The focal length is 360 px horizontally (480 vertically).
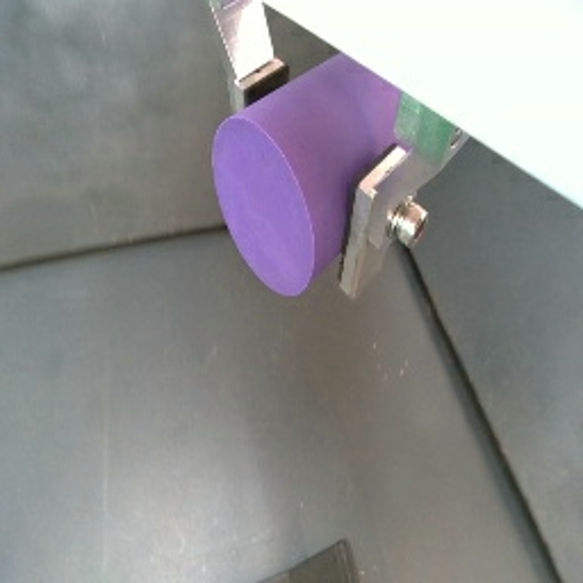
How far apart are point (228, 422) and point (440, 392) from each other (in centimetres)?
15.2

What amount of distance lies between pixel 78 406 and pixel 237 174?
0.613ft

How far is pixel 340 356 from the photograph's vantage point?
0.876 ft

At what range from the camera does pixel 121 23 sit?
269mm

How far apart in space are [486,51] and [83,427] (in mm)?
261

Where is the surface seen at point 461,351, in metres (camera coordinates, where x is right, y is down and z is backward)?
(0.129, 0.032, -0.259)

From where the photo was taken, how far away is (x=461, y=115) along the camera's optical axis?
69 mm

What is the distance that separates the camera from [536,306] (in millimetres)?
235

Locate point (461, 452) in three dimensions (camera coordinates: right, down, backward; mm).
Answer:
(119, 80, -239)

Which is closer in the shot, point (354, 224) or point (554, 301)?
point (354, 224)

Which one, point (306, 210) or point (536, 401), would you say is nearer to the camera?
point (306, 210)

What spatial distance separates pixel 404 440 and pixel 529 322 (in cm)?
10.2

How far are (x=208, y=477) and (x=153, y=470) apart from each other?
35 millimetres

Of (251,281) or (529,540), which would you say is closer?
(529,540)

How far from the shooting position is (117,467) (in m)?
0.224

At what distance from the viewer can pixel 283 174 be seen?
11.3 centimetres

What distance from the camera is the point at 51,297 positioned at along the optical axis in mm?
277

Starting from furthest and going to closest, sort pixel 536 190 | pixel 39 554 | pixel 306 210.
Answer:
pixel 536 190, pixel 39 554, pixel 306 210

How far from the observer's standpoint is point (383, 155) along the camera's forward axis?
115 millimetres

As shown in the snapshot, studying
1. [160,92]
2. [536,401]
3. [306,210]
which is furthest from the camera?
[160,92]

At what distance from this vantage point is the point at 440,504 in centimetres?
22.3

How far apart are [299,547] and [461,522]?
3.99 inches

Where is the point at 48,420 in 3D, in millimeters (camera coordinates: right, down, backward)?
(-157, 63, -235)
